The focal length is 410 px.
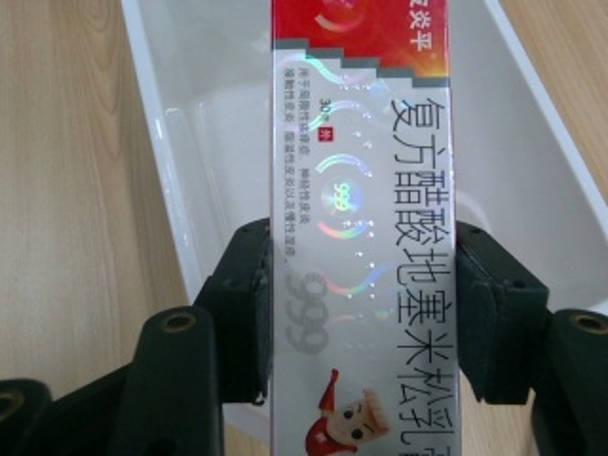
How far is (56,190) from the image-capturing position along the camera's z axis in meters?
0.30

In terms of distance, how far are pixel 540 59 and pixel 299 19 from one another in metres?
0.37

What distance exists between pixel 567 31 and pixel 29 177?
47.6cm

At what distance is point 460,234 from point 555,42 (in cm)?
38.8

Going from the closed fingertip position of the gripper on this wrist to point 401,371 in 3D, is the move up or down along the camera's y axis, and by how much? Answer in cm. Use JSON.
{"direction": "down", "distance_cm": 2.2}

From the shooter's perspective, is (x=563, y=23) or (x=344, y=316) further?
(x=563, y=23)

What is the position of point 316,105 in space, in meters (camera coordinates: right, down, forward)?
(0.003, -0.027, 0.090)

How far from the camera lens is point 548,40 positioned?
374 mm

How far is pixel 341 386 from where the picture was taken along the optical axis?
83 mm

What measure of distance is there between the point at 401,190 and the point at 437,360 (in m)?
0.04

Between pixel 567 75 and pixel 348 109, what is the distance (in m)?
0.38

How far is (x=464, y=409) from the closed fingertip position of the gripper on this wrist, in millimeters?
216

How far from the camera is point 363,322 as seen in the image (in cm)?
8.5

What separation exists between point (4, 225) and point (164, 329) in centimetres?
28.4

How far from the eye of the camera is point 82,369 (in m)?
0.26

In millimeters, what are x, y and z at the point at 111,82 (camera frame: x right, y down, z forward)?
(-149, -113, 325)

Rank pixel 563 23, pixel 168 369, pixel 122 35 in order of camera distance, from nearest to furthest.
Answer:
pixel 168 369, pixel 122 35, pixel 563 23

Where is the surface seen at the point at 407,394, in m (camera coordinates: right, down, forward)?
(0.021, 0.033, 0.081)

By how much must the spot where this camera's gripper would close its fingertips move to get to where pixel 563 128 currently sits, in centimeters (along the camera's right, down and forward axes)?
(11.1, -5.4, 8.0)

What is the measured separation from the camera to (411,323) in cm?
8.4

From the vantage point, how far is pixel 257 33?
0.28 meters

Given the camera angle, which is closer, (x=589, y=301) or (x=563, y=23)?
(x=589, y=301)

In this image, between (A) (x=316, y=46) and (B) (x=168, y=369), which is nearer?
(B) (x=168, y=369)

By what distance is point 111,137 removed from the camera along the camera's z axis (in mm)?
311

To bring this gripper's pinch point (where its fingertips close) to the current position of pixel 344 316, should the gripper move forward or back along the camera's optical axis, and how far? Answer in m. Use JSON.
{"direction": "back", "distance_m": 0.027}

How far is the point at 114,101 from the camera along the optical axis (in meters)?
0.32

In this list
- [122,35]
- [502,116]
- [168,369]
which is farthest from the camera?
[122,35]
